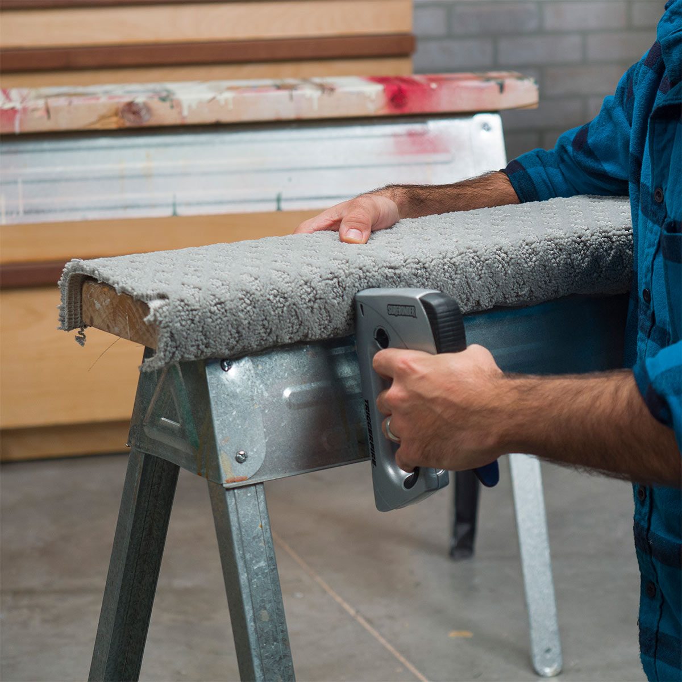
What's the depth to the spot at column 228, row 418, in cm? 102.5 centimetres
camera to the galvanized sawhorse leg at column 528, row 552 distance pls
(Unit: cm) 171.7 centimetres
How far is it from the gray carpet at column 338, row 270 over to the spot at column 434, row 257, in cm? 8.7 centimetres
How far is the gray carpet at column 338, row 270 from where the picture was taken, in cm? 104.7 centimetres
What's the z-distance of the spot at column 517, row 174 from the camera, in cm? 139.9 centimetres
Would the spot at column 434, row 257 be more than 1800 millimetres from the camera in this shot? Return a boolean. false
